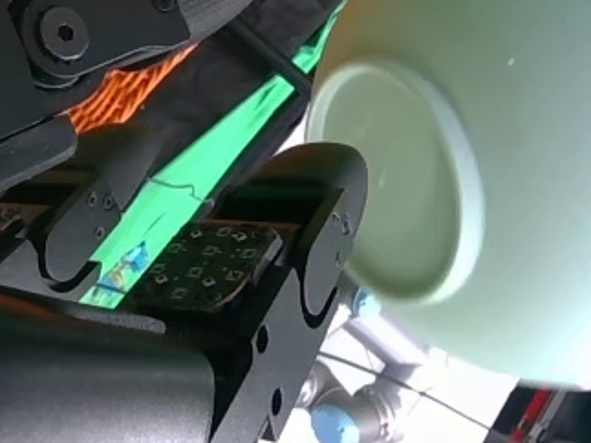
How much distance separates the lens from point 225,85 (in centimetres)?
83.4

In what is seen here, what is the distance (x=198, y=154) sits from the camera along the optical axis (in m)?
0.868

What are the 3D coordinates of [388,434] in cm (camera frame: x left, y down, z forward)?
(-17.4, 40.4, 141.1)

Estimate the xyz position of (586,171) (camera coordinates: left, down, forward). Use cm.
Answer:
(-10.0, -1.8, 25.4)

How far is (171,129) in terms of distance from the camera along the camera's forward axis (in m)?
0.817

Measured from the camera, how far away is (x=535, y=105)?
25.5 cm

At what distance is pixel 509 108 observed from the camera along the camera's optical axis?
0.258 m

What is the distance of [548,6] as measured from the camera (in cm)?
25.3

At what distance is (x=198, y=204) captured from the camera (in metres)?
1.056

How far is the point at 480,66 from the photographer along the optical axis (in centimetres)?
26.0

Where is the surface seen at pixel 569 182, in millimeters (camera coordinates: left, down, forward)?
(-95, -14, 257)

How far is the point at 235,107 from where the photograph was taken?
841 mm
